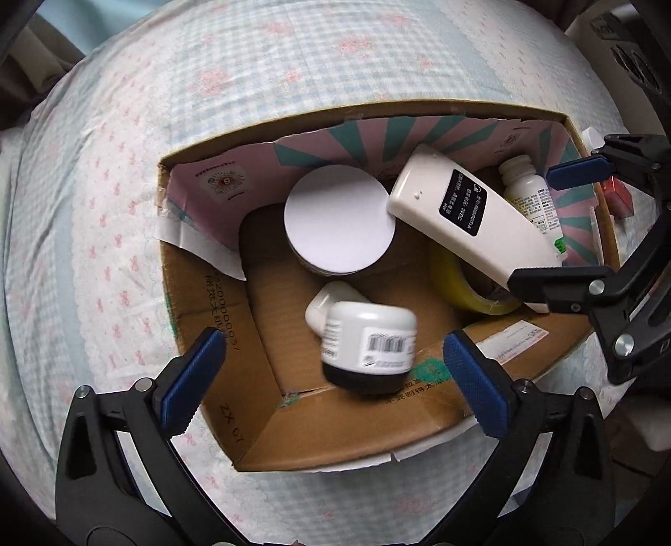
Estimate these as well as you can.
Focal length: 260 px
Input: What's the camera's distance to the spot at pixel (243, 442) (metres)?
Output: I'd estimate 0.114 m.
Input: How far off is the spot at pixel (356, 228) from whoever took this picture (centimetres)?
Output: The spot at pixel (356, 228) sits about 15.3 cm away.
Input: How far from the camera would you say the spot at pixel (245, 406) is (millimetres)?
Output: Looks like 133 mm.
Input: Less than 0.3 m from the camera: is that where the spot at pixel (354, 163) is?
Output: yes
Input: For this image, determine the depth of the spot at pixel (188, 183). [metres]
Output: The spot at pixel (188, 183) sits about 0.134 m away.
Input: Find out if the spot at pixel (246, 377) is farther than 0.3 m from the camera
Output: no
